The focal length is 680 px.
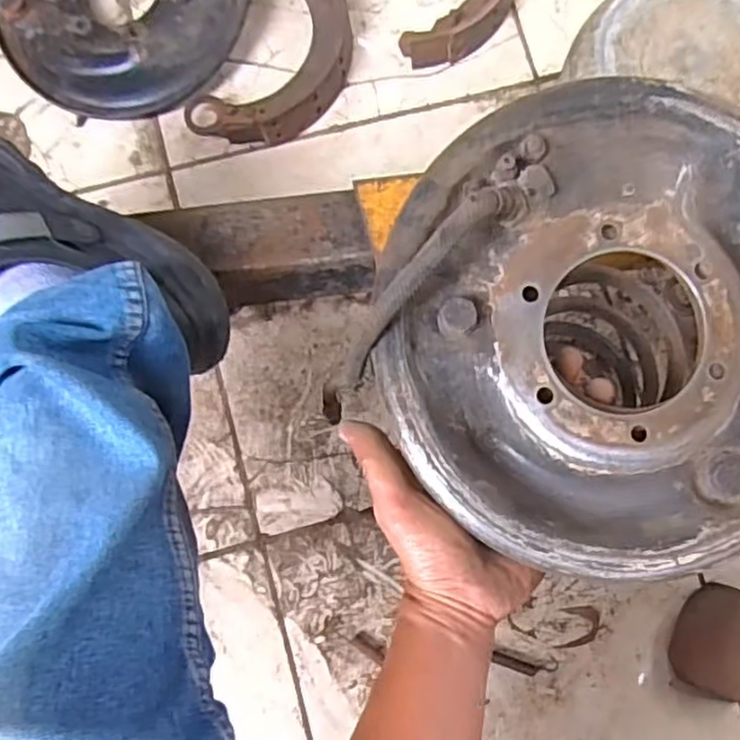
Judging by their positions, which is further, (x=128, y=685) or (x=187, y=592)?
(x=187, y=592)

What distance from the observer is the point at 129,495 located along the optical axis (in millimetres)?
385

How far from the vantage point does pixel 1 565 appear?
355 millimetres

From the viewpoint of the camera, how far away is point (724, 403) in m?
0.366

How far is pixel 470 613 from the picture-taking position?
13.64 inches

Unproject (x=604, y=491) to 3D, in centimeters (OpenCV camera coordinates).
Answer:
(13.6, 7.1, 37.6)

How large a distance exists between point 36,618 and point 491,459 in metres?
0.243

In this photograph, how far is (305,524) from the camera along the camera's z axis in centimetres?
66.2

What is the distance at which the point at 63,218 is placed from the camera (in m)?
0.508

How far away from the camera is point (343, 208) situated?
0.578m

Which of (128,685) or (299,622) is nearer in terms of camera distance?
(128,685)

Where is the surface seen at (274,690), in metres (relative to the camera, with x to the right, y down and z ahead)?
(-0.090, 0.304, 0.614)

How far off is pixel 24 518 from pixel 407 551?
0.202 metres

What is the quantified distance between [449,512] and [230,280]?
0.987 feet

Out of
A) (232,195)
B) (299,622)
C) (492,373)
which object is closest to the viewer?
(492,373)

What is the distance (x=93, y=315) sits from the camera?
462 millimetres

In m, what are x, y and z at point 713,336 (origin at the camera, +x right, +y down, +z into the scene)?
(0.194, -0.017, 0.375)

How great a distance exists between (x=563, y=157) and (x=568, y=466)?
169 mm

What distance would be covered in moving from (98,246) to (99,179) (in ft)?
1.070

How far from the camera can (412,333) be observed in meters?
0.381

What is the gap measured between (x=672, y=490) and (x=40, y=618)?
1.093 ft

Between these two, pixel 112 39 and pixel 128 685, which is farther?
pixel 112 39

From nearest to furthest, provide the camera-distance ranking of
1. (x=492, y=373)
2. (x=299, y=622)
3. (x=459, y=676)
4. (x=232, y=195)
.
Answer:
(x=459, y=676) < (x=492, y=373) < (x=299, y=622) < (x=232, y=195)
